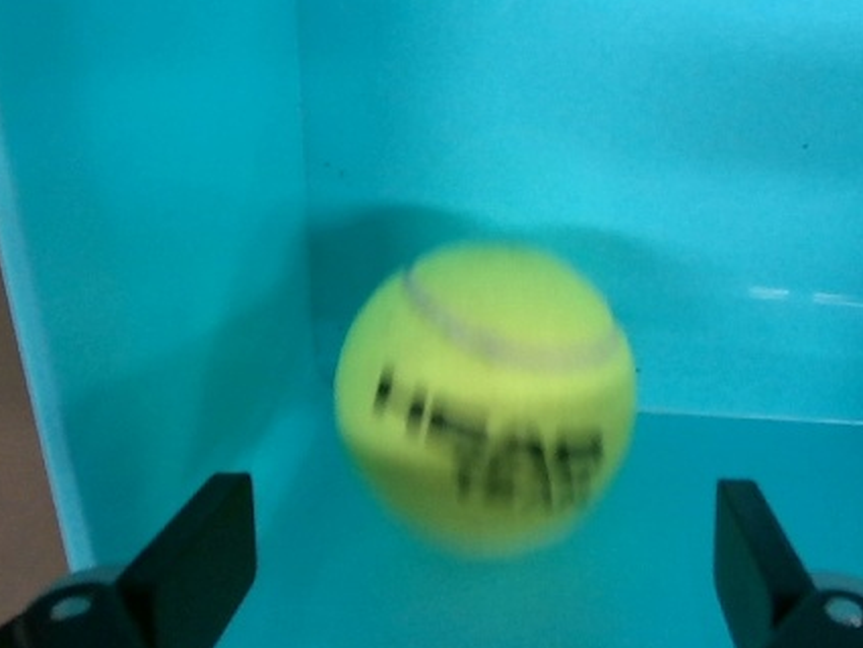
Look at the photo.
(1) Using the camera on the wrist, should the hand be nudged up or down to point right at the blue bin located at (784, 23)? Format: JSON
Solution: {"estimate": "up"}
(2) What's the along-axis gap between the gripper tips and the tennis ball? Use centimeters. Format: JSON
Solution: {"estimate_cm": 0.7}
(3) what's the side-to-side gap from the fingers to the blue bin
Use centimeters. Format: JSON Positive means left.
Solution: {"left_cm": -7.1}
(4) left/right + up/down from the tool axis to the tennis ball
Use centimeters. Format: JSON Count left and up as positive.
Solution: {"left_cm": 0.1, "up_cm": 2.1}
